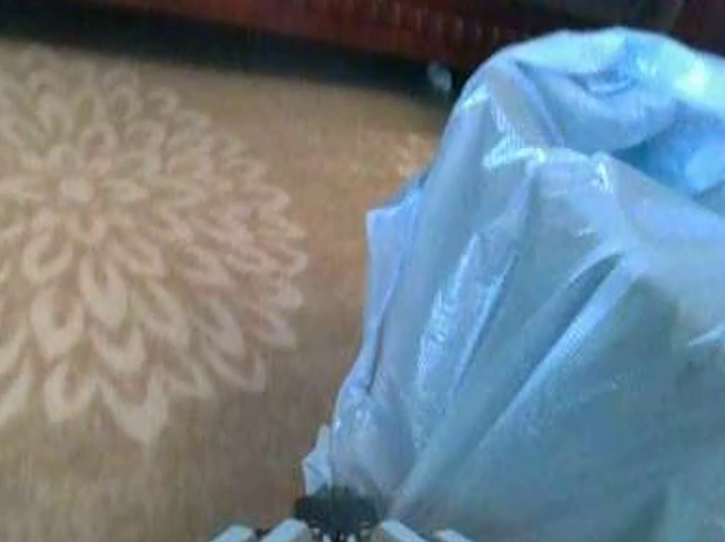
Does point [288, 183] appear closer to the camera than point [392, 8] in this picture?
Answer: yes
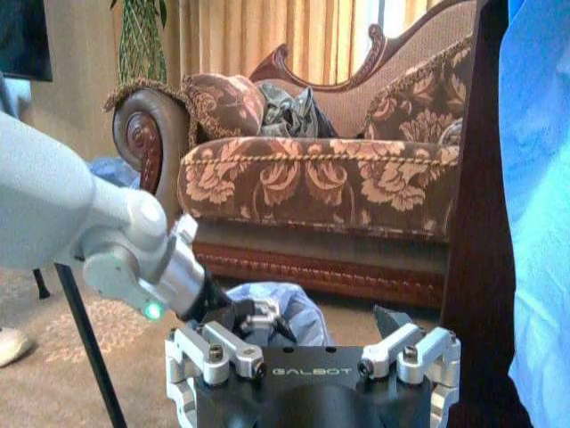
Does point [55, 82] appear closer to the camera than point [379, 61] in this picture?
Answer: no
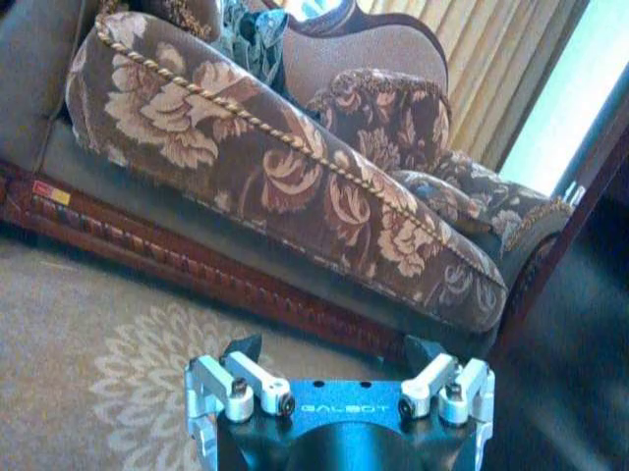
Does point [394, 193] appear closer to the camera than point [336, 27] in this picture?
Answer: yes
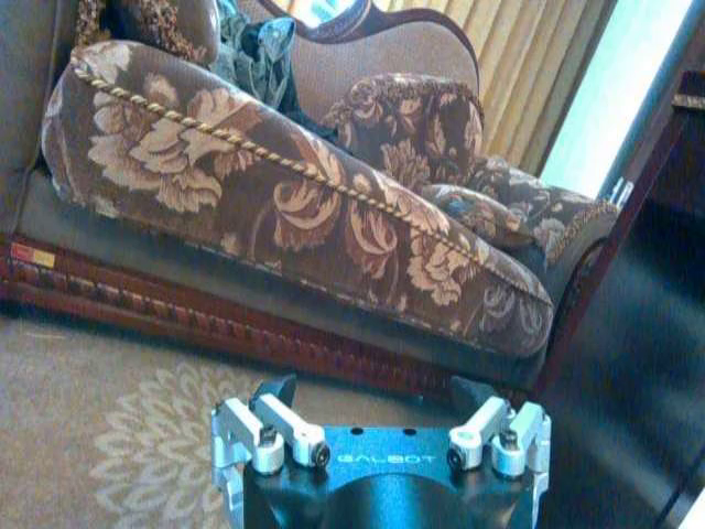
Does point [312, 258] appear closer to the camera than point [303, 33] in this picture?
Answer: yes
